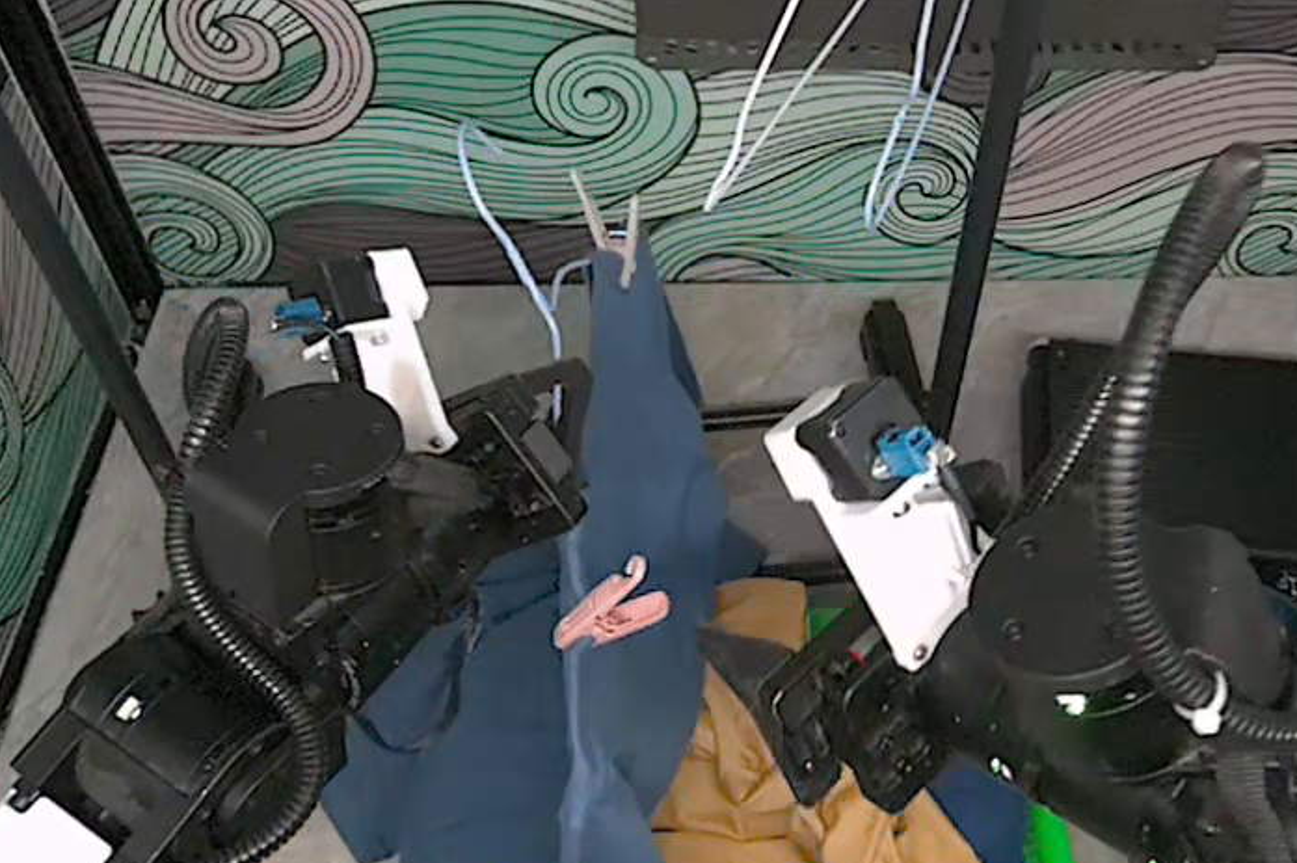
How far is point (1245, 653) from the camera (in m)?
0.328
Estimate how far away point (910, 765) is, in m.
0.469
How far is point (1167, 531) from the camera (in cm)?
35.2
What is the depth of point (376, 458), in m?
0.458
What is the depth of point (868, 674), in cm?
44.3
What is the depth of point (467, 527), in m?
0.549
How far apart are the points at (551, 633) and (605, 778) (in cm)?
7.2
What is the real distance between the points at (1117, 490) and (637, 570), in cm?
30.0
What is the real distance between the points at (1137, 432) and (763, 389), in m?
0.873
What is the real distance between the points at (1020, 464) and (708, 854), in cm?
43.2
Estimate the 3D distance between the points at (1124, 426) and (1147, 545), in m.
0.067
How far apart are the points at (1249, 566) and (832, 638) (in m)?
0.157
